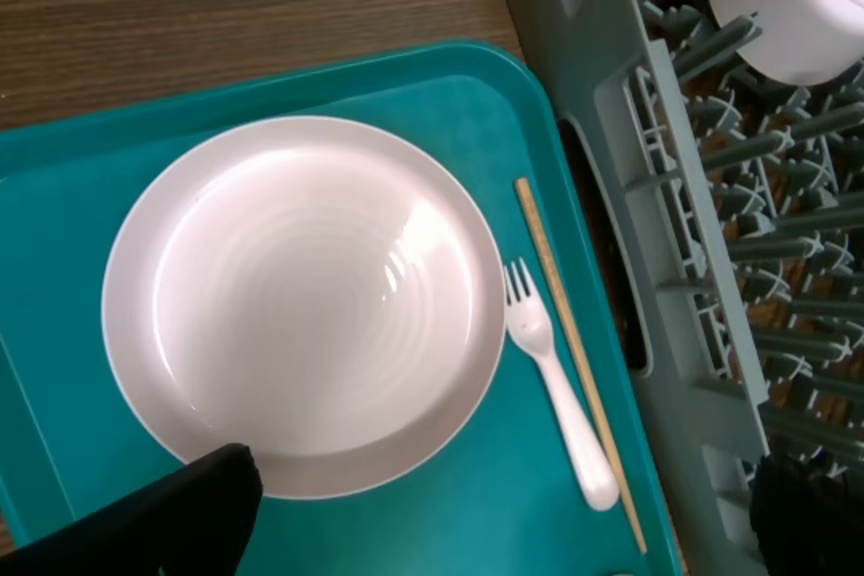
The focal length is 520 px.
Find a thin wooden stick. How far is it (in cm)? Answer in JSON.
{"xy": [528, 202], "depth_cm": 29.2}
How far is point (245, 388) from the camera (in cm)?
25.8
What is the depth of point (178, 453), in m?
0.238
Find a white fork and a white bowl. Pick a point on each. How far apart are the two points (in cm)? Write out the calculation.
White fork: pixel (528, 320), depth ≈ 29.2 cm
White bowl: pixel (304, 306), depth ≈ 26.5 cm
Difference across the image ≈ 11.6 cm
Depth difference = 29.2 - 26.5 = 2.7 cm
Total distance = √(difference across the image² + depth difference²) = √(11.6² + 2.7²) = 11.9 cm
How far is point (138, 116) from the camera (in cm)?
23.7
